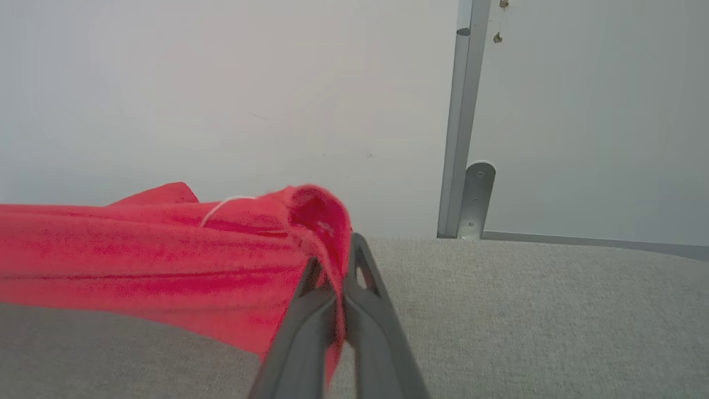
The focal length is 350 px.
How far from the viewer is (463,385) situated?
0.226m

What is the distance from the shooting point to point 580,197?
59.5 cm

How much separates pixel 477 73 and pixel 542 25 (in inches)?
3.52

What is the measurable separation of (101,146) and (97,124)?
0.047 meters

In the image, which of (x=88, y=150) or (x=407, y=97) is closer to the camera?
(x=407, y=97)

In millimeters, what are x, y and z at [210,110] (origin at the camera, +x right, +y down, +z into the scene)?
(-201, -125, 482)

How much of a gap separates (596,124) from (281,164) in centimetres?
45.2

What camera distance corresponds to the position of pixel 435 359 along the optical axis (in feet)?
0.783

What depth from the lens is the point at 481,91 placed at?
0.494 m

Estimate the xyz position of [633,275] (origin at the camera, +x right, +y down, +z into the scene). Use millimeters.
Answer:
(218, 59, 289)

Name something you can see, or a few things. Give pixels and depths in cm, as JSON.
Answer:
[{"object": "pale wall", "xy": [167, 69], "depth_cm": 44.6}]

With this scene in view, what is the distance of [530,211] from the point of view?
0.630m

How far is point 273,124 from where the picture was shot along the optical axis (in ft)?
1.583

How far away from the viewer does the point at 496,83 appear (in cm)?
48.4

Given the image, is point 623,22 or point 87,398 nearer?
point 87,398

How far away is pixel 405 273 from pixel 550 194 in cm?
42.2

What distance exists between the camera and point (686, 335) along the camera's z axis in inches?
9.78

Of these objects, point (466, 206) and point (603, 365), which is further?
point (466, 206)
